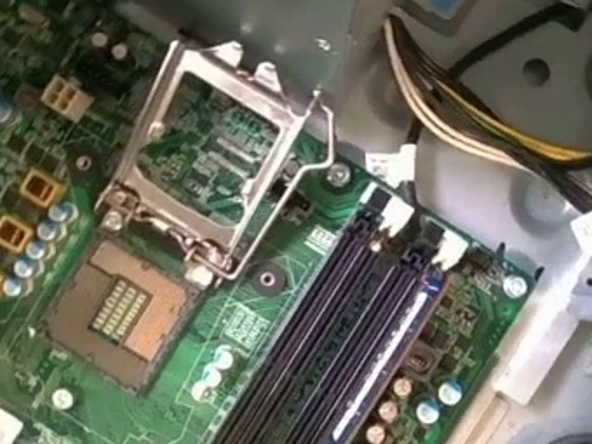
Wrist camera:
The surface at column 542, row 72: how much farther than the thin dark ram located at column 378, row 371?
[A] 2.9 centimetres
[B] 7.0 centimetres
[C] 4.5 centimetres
C
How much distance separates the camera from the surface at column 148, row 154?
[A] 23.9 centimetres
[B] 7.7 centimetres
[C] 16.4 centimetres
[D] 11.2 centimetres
A
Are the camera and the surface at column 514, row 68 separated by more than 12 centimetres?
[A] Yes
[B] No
A
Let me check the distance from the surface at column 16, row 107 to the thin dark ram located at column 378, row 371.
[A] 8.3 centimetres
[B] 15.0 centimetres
B
